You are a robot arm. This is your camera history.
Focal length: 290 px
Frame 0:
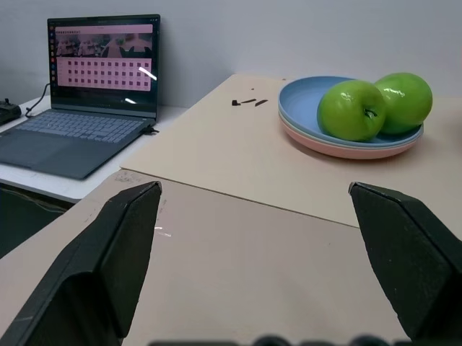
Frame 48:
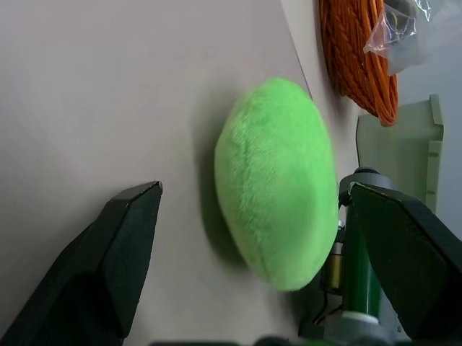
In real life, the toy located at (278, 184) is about 9 centimetres long.
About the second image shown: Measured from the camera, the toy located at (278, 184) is 11 centimetres away.
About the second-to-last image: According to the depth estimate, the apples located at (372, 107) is 31 centimetres from the camera.
